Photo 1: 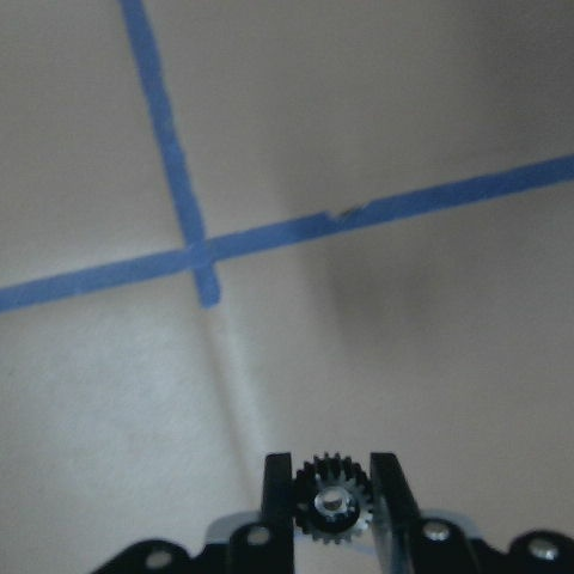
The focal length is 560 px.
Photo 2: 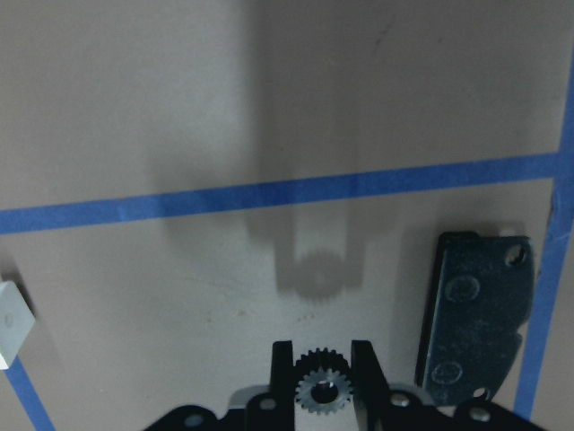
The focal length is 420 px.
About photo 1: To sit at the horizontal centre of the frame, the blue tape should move right.
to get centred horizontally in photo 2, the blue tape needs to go left.
